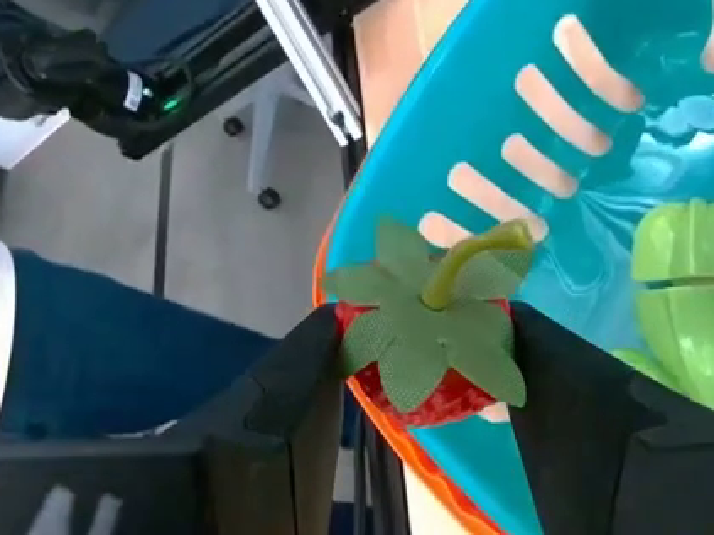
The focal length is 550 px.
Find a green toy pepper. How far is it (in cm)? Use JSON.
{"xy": [706, 248], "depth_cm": 19.3}
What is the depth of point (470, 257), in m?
0.09
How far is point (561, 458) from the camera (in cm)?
7.7
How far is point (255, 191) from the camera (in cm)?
178.2
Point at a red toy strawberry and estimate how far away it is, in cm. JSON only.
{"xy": [424, 318], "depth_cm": 9.1}
